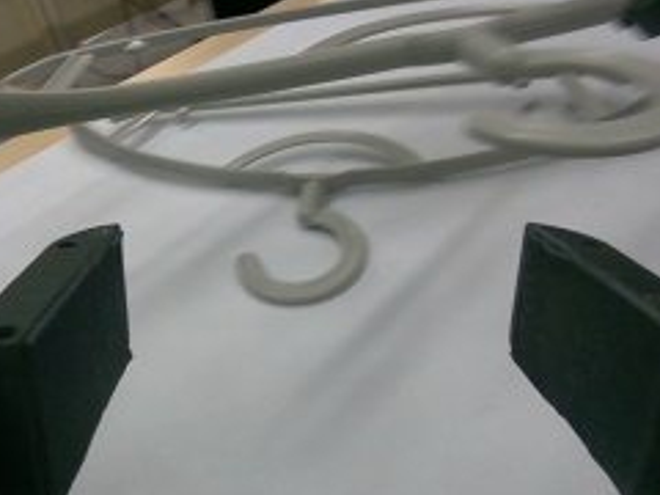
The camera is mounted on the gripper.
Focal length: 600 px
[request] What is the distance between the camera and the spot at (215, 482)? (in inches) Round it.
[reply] about 8 inches
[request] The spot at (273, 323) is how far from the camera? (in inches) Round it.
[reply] about 11 inches
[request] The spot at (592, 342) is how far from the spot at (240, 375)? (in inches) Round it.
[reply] about 7 inches
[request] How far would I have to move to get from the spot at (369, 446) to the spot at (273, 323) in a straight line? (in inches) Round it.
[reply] about 3 inches
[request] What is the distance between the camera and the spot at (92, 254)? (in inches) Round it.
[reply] about 3 inches
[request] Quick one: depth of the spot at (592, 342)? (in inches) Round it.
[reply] about 3 inches
